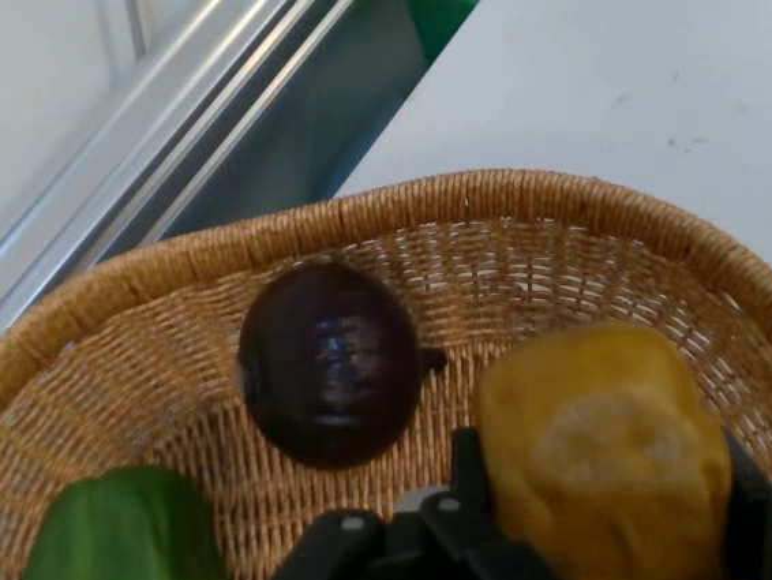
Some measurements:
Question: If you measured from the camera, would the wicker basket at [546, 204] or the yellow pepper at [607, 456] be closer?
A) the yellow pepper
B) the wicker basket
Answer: A

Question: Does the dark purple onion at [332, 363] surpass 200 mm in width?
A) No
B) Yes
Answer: A

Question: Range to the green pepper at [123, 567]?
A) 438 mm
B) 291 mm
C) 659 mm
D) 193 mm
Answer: B

